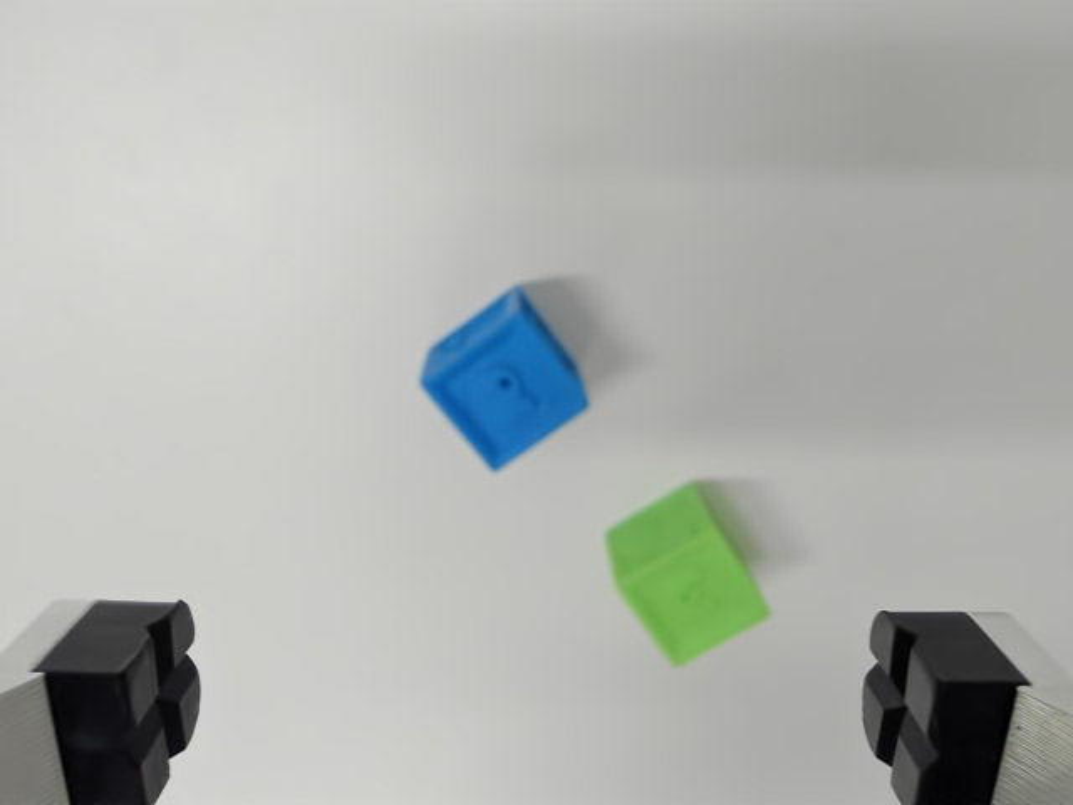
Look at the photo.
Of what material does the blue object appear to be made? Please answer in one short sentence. The blue object appears to be made of soft plastic or rubber.
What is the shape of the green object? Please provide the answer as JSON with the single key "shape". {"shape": "cube"}
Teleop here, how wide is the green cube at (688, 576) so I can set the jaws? 0.055 meters
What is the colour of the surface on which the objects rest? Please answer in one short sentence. The surface is a pale greyish white.
